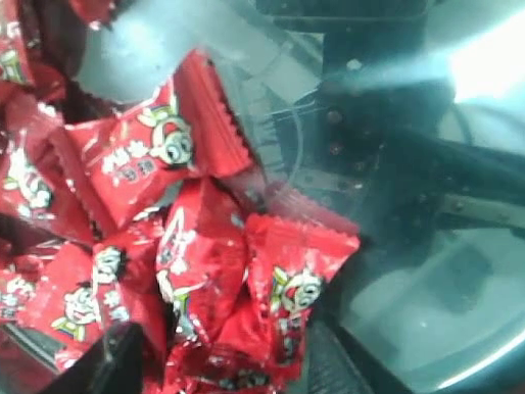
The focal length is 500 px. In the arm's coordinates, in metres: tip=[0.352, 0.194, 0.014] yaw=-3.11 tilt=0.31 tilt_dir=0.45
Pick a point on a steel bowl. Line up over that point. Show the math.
Steel bowl: at (416, 302)
Going straight down, the gripper lands at: (228, 355)
Offset right in the image ≈ 0.043 m
Offset up in the image ≈ 0.008 m
Image right, in the arm's axes = (cos(yaw), sin(yaw)) = (cos(-3.11), sin(-3.11)) = (-1.000, -0.032)
Image up, in the arm's axes = (-sin(yaw), cos(yaw)) = (0.032, -1.000)
Move = offset right · image right + offset up · image up = 0.043 · (-1.000, -0.032) + 0.008 · (0.032, -1.000) = (-0.043, -0.009) m
New position = tip + move = (0.352, 0.194) + (-0.043, -0.009) = (0.309, 0.185) m
Length of the move = √((-0.043)² + (-0.009)²) = 0.044 m
Lined up to begin with (within 0.02 m)? 0.044 ≥ 0.02, so no
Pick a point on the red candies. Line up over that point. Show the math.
Red candies: at (182, 255)
Going straight down, the gripper lands at: (228, 355)
Offset right in the image ≈ -0.012 m
Offset up in the image ≈ 0.024 m
Image right, in the arm's axes = (cos(yaw), sin(yaw)) = (cos(-3.11), sin(-3.11)) = (-1.000, -0.032)
Image up, in the arm's axes = (-sin(yaw), cos(yaw)) = (0.032, -1.000)
Move = offset right · image right + offset up · image up = -0.012 · (-1.000, -0.032) + 0.024 · (0.032, -1.000) = (0.013, -0.024) m
New position = tip + move = (0.352, 0.194) + (0.013, -0.024) = (0.365, 0.170) m
Length of the move = √(0.013² + (-0.024)²) = 0.027 m
Lined up to begin with (within 0.02 m)? 0.027 ≥ 0.02, so no
